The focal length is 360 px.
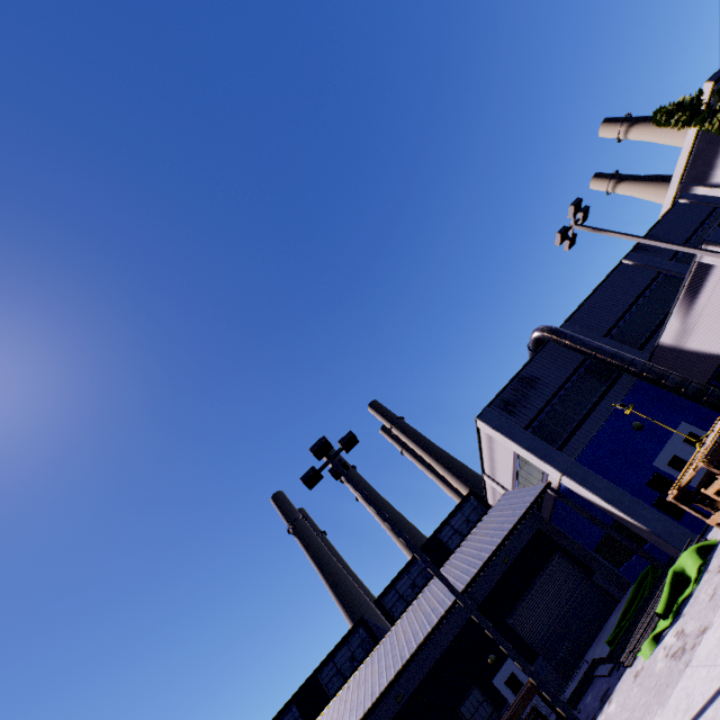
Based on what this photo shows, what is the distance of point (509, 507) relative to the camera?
68.8 feet

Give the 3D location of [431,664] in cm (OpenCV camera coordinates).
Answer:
(402, 1710, 2023)

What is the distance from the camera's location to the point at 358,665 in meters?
23.6

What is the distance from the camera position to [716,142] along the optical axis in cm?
3850

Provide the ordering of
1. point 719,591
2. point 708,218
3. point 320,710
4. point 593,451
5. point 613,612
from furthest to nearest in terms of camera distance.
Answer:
1. point 708,218
2. point 320,710
3. point 613,612
4. point 593,451
5. point 719,591

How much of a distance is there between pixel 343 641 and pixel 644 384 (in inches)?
979

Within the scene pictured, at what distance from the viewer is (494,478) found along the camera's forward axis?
1019 inches

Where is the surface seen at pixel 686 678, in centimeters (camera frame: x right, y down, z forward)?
(683, 667, 752)

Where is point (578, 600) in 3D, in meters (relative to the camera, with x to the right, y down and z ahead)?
(12.34, 13.54, 20.30)

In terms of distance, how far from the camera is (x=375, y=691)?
1619 cm

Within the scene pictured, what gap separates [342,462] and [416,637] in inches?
419

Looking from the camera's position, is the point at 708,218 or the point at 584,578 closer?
the point at 584,578

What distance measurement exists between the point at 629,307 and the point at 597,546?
14.5 meters

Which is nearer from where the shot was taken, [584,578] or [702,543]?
[702,543]

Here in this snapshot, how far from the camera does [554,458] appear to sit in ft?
59.2

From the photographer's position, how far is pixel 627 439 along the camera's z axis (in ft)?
58.4

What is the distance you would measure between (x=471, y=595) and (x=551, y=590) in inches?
179

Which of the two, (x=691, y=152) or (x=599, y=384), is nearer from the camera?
(x=599, y=384)

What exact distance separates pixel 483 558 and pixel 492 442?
6517mm

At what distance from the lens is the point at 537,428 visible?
64.3 feet

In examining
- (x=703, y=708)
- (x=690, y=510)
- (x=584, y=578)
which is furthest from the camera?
(x=584, y=578)

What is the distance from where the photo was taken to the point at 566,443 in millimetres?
18516

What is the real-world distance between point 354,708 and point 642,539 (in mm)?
15417
